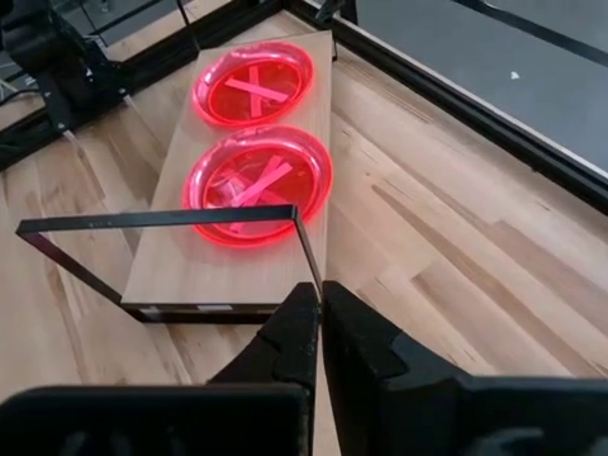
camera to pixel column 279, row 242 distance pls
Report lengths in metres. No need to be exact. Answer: About 0.39 m.
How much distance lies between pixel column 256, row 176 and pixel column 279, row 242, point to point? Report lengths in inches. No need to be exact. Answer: Roughly 4 in.
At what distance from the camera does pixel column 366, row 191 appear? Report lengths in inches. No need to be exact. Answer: The camera is 18 in from pixel column 366, row 191.
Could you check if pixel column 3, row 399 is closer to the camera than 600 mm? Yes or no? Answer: Yes
